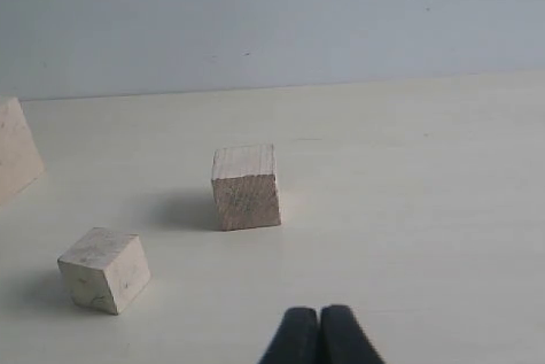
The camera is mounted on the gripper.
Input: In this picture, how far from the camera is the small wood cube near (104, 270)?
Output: 36.4 centimetres
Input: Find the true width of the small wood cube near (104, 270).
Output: 6.2 centimetres
